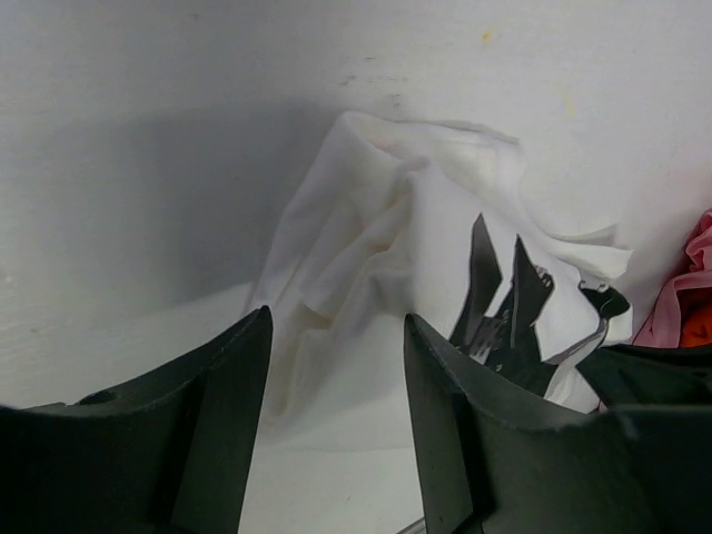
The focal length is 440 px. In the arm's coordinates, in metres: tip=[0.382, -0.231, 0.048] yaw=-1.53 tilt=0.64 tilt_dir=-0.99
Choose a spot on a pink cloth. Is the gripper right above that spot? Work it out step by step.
Pink cloth: at (661, 330)
Spot straight below the gripper: (307, 289)
Offset right in the image ≈ 0.393 m
Offset up in the image ≈ -0.193 m
Image right, in the arm's axes = (cos(yaw), sin(yaw)) = (cos(-1.53), sin(-1.53)) = (0.041, -0.999)
Image up, in the arm's axes = (-sin(yaw), cos(yaw)) = (0.999, 0.041)
Move = offset right * image right + offset up * image up = 0.393 * (0.041, -0.999) + (-0.193) * (0.999, 0.041) = (-0.177, -0.401) m
Target = tip + move = (0.382, -0.231) + (-0.177, -0.401) = (0.205, -0.632) m
Length of the move = sqrt((-0.177)^2 + (-0.401)^2) = 0.438 m
Lined up (within 0.02 m)? 0.438 >= 0.02, so no
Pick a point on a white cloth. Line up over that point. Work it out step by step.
White cloth: at (369, 250)
Spot straight below the gripper: (307, 289)
Offset right in the image ≈ 0.022 m
Offset up in the image ≈ 0.014 m
Image right, in the arm's axes = (cos(yaw), sin(yaw)) = (cos(-1.53), sin(-1.53)) = (0.041, -0.999)
Image up, in the arm's axes = (-sin(yaw), cos(yaw)) = (0.999, 0.041)
Move = offset right * image right + offset up * image up = 0.022 * (0.041, -0.999) + 0.014 * (0.999, 0.041) = (0.015, -0.021) m
Target = tip + move = (0.382, -0.231) + (0.015, -0.021) = (0.397, -0.252) m
Length of the move = sqrt(0.015^2 + (-0.021)^2) = 0.026 m
Lined up to begin with (within 0.02 m)? 0.026 >= 0.02, so no
